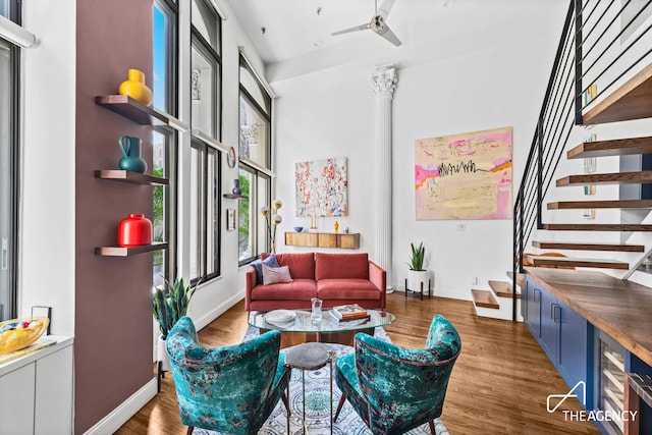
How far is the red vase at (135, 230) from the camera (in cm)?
179.2
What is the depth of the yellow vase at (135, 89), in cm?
184.5
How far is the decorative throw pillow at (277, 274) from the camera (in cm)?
380.7
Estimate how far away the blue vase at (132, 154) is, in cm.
179.2
